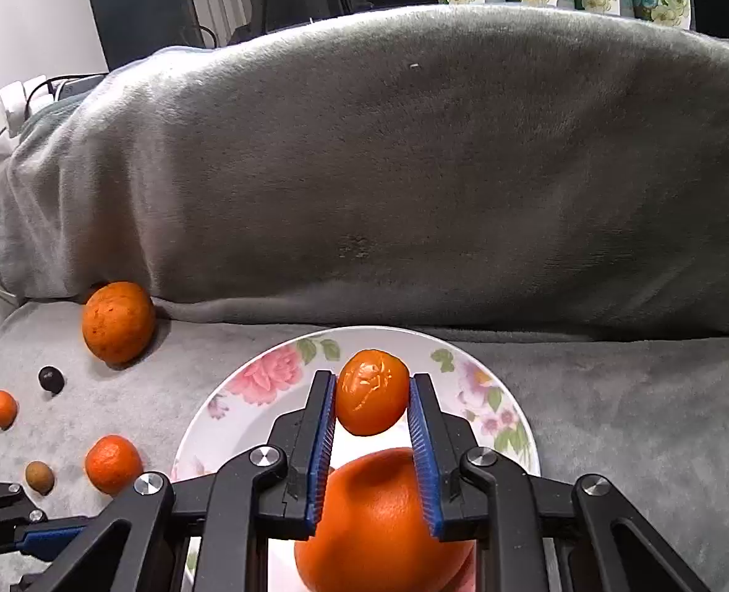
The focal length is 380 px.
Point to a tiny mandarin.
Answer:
[3, 408]

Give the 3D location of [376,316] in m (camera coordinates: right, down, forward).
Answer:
(0.008, 0.014, 0.263)

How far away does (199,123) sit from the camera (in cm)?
18.4

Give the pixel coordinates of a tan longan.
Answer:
(39, 475)

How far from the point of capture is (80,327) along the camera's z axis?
327 mm

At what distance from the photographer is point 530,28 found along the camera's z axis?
0.403ft

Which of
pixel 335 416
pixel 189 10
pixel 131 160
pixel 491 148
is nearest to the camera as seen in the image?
pixel 335 416

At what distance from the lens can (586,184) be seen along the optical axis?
0.524 ft

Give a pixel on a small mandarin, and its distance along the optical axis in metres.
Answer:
(373, 400), 0.114 metres

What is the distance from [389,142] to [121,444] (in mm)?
236

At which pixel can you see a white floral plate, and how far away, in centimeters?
[266, 392], 21.1 centimeters

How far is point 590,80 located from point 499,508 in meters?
0.168

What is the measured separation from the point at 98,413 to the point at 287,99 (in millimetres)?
268

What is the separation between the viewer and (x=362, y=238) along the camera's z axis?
225 mm

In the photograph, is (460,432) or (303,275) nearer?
(460,432)

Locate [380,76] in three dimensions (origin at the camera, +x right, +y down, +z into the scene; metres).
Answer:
(0.007, -0.100, 0.154)

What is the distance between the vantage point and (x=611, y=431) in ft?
0.549

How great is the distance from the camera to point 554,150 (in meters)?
0.155

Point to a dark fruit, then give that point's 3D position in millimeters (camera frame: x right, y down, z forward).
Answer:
[51, 378], at (-285, 77, 254)

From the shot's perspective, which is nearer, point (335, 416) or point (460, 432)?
point (460, 432)

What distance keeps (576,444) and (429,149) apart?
0.561 feet

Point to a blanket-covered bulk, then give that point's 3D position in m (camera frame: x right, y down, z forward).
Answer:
[426,162], at (0.031, -0.066, 0.179)

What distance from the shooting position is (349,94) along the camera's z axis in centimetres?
16.3
